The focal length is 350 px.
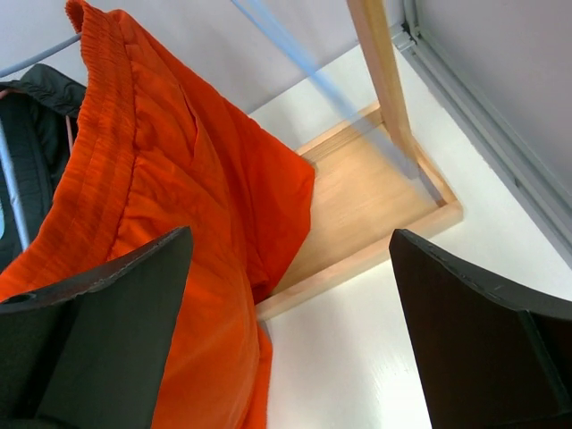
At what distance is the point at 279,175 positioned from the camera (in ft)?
1.965

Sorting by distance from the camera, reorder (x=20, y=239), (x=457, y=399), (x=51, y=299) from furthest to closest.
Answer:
(x=20, y=239) → (x=457, y=399) → (x=51, y=299)

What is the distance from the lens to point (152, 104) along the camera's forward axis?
1.128ft

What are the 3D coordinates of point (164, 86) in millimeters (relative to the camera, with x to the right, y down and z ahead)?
(-134, -141, 367)

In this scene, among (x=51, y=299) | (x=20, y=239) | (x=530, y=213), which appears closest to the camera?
(x=51, y=299)

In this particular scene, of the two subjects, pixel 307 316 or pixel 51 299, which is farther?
pixel 307 316

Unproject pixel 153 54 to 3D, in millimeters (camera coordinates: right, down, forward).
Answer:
(-153, -183, 383)

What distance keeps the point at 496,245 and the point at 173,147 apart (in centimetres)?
46.9

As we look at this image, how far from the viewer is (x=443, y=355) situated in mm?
103

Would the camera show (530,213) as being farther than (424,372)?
Yes

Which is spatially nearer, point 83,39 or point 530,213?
point 83,39

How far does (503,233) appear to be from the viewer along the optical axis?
20.31 inches

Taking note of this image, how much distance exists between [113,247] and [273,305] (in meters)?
0.351

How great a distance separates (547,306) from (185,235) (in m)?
0.120

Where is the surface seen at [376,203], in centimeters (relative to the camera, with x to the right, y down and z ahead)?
(15.2, -2.6, 61.5)

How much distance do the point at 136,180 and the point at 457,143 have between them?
0.529 meters

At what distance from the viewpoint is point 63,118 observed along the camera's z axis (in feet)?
1.217

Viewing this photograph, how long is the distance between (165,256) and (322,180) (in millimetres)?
569

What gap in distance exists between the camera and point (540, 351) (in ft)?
0.210

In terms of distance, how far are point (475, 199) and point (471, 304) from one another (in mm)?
530

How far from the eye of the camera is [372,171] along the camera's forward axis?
64.3cm

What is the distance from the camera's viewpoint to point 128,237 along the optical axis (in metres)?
0.274

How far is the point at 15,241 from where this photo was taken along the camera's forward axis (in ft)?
0.974
